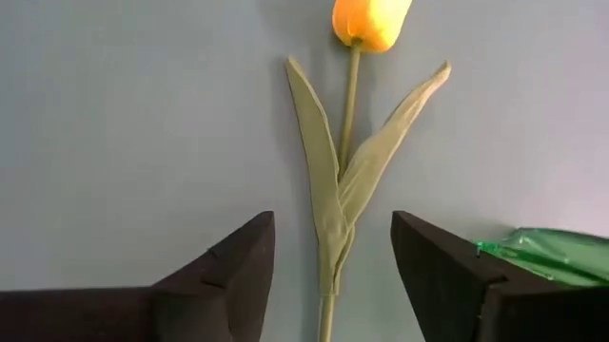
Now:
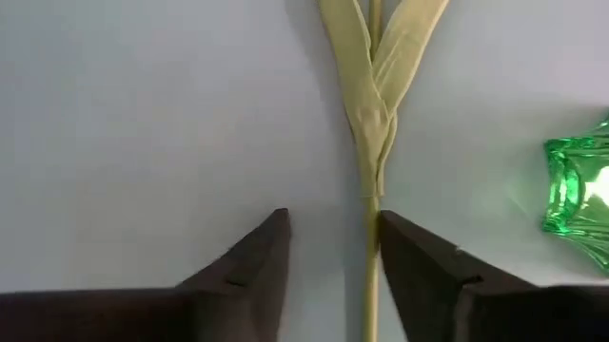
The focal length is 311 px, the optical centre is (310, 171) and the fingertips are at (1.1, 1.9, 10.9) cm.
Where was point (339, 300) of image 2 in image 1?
out of view
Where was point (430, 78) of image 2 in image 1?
[383, 198]
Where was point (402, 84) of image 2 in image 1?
[360, 204]
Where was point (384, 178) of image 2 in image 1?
[340, 281]
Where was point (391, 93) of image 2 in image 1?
[351, 211]
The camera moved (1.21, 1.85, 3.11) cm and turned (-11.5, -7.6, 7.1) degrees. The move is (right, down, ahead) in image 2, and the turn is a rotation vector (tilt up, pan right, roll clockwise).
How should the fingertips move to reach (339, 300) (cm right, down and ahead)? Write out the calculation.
In image 1: out of view, so can't triangulate
Estimated depth ≈ 10.5 cm
Right of the camera = (x - centre x) * depth / focal length = (339 - 310) * 10.5 / 311 = 1.0 cm
Down from the camera = (y - centre y) * depth / focal length = (300 - 171) * 10.5 / 311 = 4.4 cm
Offset = (right, down, depth) - fingertips = (1.0, 4.4, 10.5) - (1.1, 1.9, 10.9) = (-0.1, 2.5, -0.4) cm
Between the fingers? no
